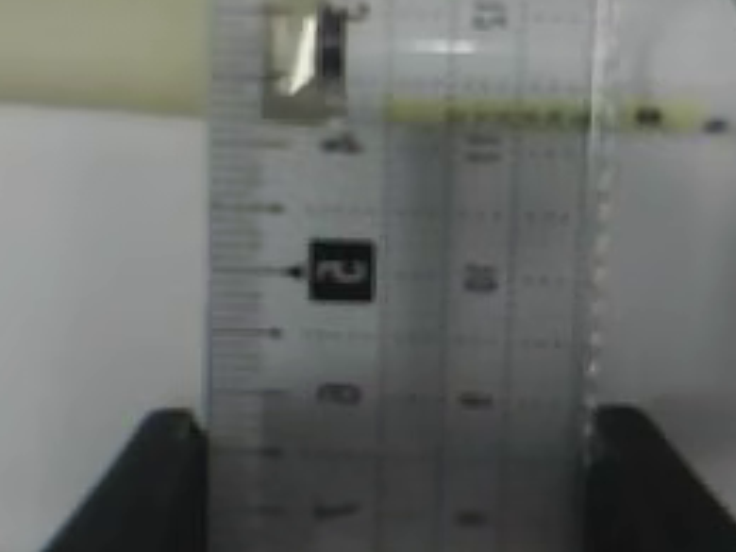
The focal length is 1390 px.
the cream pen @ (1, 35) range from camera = 10.6 cm
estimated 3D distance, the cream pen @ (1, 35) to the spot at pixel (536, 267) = 4.5 cm
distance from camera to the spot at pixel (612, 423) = 11.5 cm
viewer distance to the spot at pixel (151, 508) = 10.0 cm
